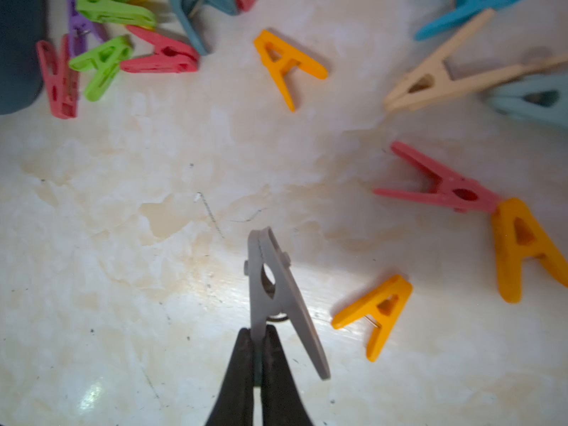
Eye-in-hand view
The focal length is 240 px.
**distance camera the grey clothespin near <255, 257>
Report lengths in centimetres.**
approx. 8.6 centimeters

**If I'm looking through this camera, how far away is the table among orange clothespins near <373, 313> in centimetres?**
approx. 14.9 centimeters

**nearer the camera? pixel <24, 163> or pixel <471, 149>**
pixel <471, 149>

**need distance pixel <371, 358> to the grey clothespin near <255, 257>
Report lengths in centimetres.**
approx. 11.4 centimeters

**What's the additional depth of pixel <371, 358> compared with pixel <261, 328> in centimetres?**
approx. 6.8 centimeters

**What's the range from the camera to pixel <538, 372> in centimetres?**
approx. 14.8 centimeters

